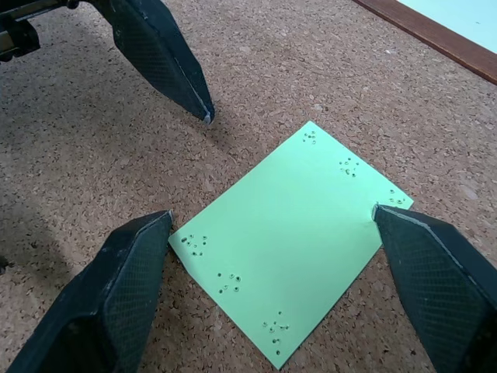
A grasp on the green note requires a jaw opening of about 5 cm.
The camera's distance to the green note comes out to 10 cm.
